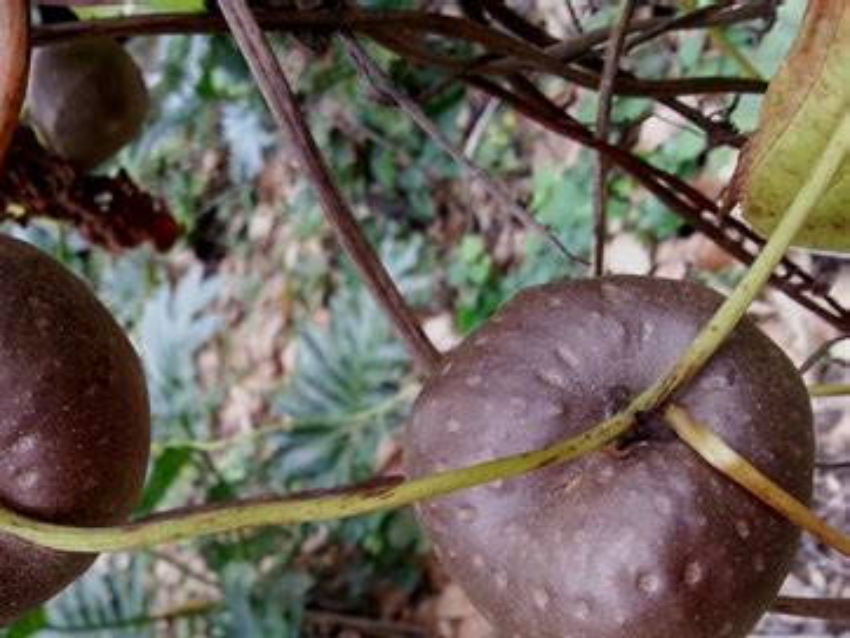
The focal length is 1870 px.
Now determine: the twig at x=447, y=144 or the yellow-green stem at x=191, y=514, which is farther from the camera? the twig
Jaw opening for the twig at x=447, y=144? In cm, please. 0.3 cm
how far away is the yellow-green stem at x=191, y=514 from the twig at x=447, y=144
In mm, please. 185 mm
